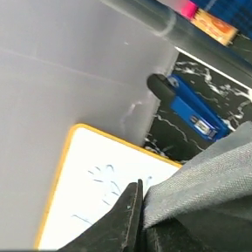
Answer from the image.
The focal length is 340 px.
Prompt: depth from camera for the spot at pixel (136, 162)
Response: 21.4 inches

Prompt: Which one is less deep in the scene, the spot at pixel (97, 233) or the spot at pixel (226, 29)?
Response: the spot at pixel (97, 233)

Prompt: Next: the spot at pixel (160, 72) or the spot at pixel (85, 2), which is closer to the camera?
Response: the spot at pixel (85, 2)

